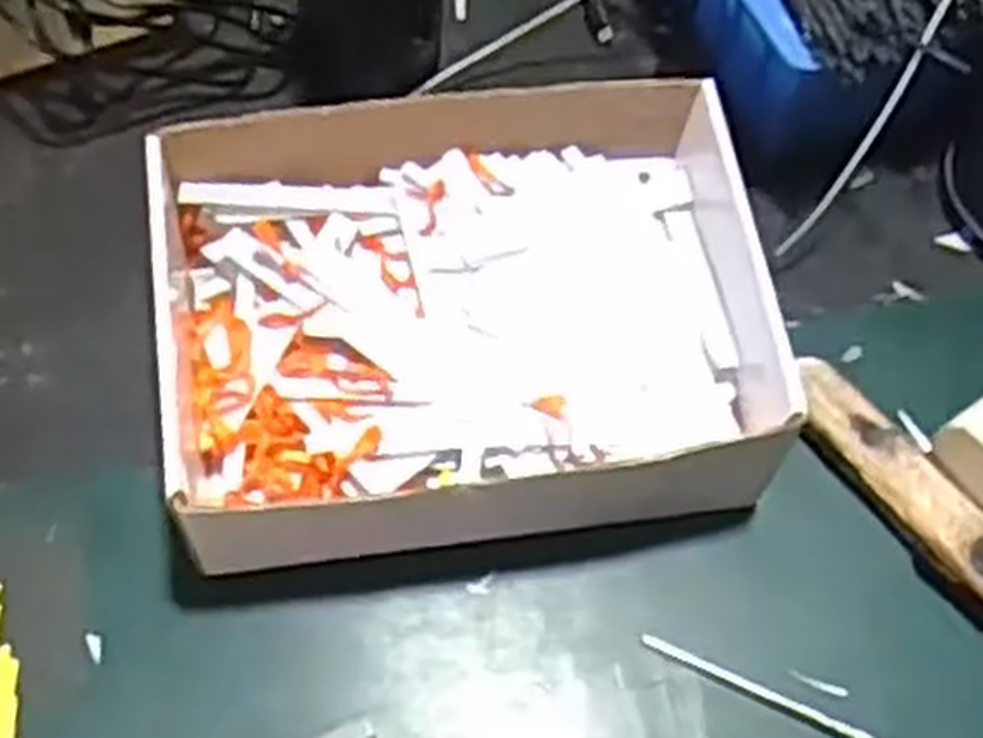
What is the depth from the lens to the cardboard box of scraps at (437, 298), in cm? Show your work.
Opposite edges: (156, 358), (773, 280)
True size across the line of sight ≈ 26.4 cm
Size in the image = √((773 − 156)² + (358 − 280)²) = 622 px
Focal length ≈ 1300 px
Distance = focal length × true size ÷ size in the image = 1300 × 26.4 ÷ 622 = 55.2 cm
